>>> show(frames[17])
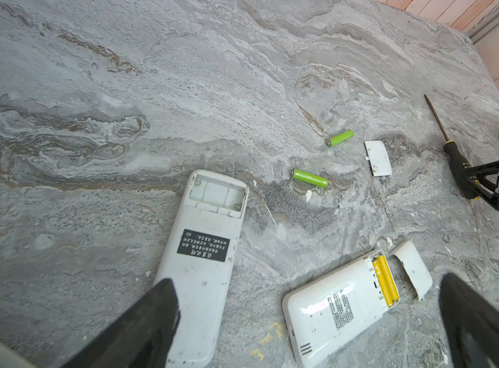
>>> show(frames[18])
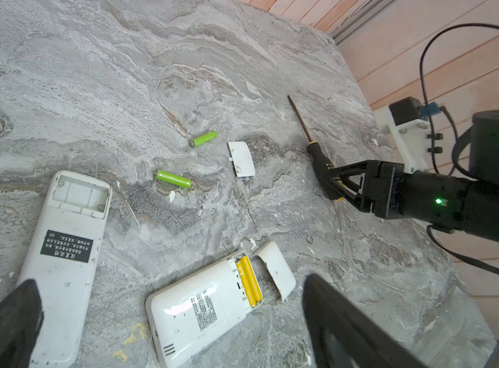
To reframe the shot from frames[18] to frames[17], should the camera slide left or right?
Left.
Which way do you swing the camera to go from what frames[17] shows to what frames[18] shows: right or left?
Right.
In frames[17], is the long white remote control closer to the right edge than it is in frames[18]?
Yes.
